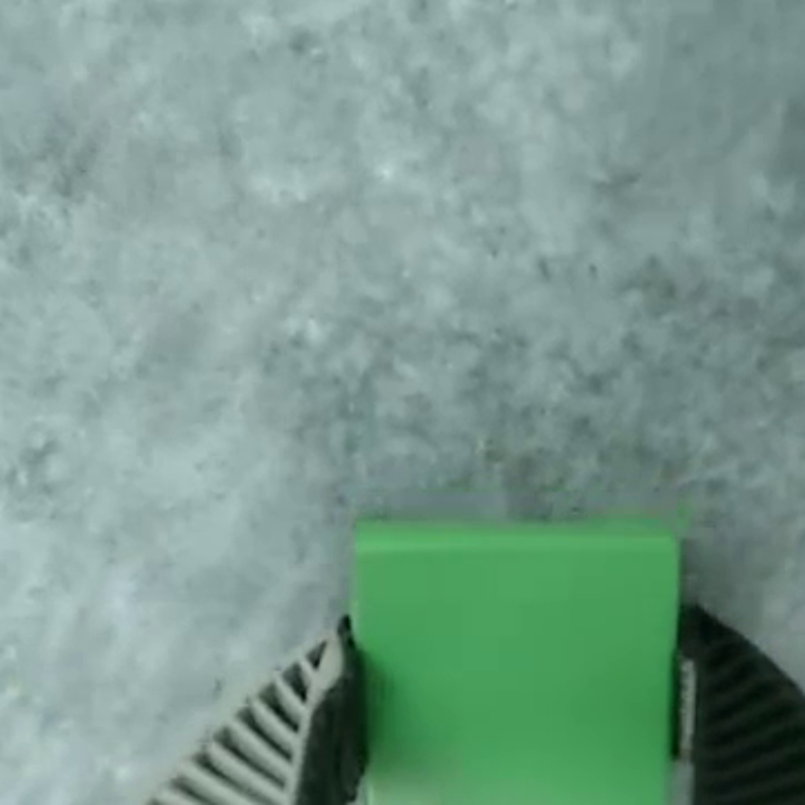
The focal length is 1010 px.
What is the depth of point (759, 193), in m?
0.114
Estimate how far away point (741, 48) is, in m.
0.109
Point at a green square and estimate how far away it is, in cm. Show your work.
Location: (515, 640)
Edge pixels: (365, 676), (671, 676)
Size in pixels = 671 - 365 = 306 px
Physical size ≈ 3.5 cm
Distance = focal length * physical size / size in pixels = 1010 * 3.5 / 306 = 11.6 cm
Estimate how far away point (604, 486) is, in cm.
12.6
